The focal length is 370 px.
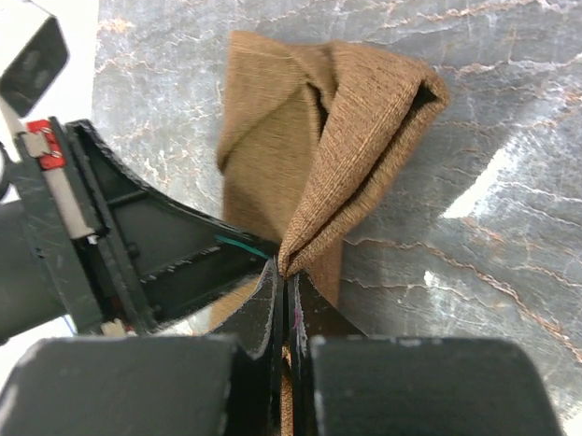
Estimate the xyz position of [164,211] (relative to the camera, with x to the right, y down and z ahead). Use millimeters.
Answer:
(-61, -3, 175)

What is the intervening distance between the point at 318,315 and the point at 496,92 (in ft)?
0.359

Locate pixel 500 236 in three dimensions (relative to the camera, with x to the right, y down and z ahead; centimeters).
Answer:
(8.1, 0.7, 14.1)

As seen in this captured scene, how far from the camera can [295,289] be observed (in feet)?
0.363

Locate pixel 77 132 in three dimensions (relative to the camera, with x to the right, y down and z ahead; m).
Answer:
(-0.090, -0.036, 0.153)

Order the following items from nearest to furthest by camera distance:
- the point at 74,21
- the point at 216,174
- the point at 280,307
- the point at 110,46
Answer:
the point at 280,307, the point at 216,174, the point at 110,46, the point at 74,21

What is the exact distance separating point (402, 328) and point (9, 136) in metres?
0.184

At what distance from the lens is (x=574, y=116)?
12.1 centimetres

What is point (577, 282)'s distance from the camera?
0.126 m

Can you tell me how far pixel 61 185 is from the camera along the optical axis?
144mm

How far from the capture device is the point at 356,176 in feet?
0.424

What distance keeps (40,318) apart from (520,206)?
19.7 cm

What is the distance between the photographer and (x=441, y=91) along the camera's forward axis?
4.86 inches

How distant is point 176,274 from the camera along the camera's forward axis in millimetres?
174

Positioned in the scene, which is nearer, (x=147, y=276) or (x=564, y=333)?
(x=564, y=333)

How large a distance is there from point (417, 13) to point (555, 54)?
55 mm

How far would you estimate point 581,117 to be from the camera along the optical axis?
120 mm

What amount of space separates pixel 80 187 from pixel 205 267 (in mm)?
67

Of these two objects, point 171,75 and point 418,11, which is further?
point 171,75

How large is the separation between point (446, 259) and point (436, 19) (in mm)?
99

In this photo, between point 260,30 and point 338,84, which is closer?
point 338,84

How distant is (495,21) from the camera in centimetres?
13.2

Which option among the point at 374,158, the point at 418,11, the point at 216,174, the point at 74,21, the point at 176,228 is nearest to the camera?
the point at 374,158
